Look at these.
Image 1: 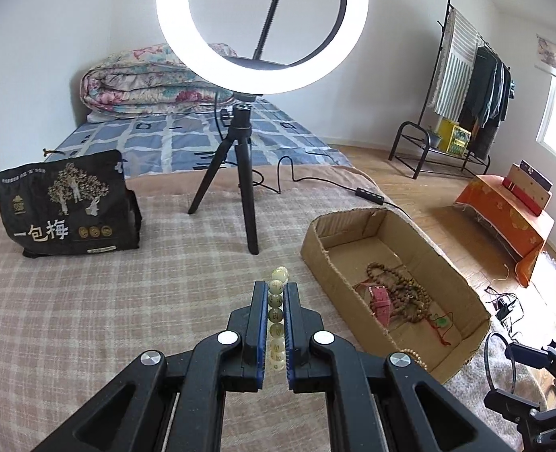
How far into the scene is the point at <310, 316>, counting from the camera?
about 3.8 inches
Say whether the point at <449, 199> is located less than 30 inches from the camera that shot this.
no
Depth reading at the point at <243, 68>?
about 9.4 inches
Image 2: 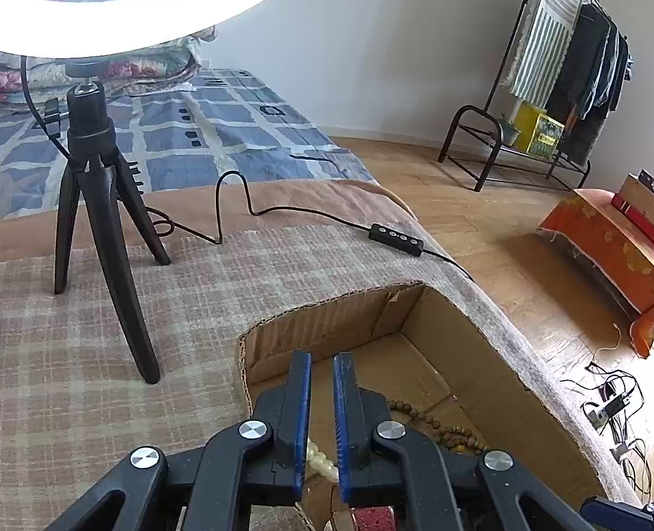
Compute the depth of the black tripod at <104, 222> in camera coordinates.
about 7.2 inches
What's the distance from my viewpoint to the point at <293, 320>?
about 8.8 inches
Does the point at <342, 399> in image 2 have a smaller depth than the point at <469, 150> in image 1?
yes
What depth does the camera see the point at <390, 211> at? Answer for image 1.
about 15.2 inches
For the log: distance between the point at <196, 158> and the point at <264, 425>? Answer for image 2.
about 21.4 inches
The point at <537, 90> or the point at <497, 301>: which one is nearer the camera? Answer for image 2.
the point at <497, 301>
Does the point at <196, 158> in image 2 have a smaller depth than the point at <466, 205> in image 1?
yes
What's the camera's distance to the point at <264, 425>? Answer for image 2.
about 3.1 inches
